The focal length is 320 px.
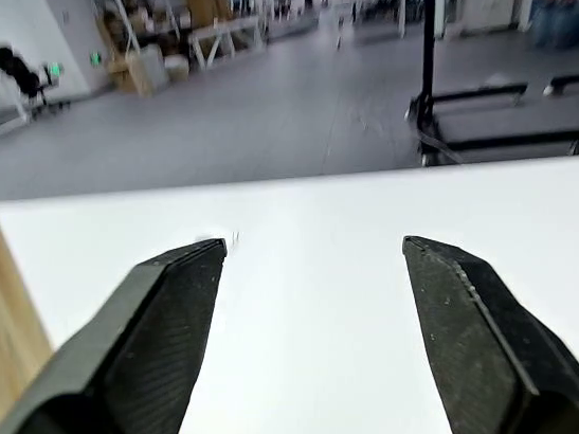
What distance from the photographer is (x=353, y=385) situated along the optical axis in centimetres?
21.3

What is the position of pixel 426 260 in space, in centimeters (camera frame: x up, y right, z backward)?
(-1.2, 3.6, -8.2)

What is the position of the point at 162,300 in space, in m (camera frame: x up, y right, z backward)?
(-0.017, -0.026, -0.066)

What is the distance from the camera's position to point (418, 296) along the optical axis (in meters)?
0.088

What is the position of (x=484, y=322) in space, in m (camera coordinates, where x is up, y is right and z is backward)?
(-0.019, 0.036, -0.057)

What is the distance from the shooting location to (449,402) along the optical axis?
69mm

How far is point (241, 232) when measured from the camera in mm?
400

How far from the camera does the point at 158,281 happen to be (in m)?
0.068

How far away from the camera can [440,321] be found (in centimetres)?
7.3

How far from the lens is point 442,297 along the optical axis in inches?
2.86

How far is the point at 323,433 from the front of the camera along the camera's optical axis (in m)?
0.193

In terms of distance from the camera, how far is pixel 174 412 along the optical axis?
0.222 feet
